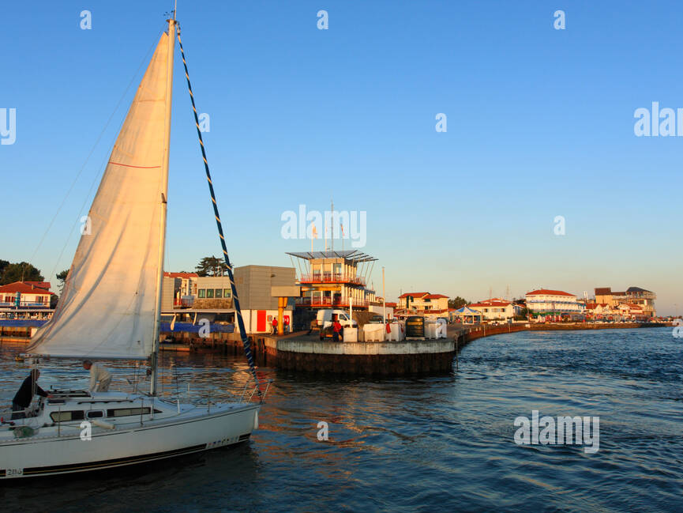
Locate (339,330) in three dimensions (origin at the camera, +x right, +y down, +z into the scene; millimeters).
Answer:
(-182, 6476, 45279)

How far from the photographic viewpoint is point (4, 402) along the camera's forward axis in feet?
85.1

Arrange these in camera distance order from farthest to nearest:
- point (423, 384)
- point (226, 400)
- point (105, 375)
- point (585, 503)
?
point (423, 384), point (226, 400), point (105, 375), point (585, 503)

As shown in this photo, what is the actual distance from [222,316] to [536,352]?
42386 millimetres

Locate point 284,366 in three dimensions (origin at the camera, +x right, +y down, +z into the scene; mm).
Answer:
(-4950, 9525, 44945)

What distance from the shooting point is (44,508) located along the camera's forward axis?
13.6 metres

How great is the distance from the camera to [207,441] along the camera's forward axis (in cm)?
1816

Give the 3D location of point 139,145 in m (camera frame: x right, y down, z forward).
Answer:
(-6.86, -3.73, 17.56)

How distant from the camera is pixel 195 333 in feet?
221

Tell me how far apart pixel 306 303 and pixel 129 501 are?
6059cm

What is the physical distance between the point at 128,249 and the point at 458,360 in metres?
46.3

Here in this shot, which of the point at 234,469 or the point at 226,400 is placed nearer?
the point at 234,469

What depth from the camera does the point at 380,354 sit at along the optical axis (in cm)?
4172

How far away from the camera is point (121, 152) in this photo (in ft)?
57.2

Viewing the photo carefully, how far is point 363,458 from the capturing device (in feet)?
62.2

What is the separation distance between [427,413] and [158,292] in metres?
16.2

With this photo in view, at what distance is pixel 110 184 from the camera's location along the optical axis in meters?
17.4

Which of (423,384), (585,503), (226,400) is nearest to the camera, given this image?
(585,503)

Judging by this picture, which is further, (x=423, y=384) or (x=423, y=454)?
(x=423, y=384)

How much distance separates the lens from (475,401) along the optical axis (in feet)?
104

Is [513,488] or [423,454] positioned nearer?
[513,488]

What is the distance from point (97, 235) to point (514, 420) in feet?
67.9

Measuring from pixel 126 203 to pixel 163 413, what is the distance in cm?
718
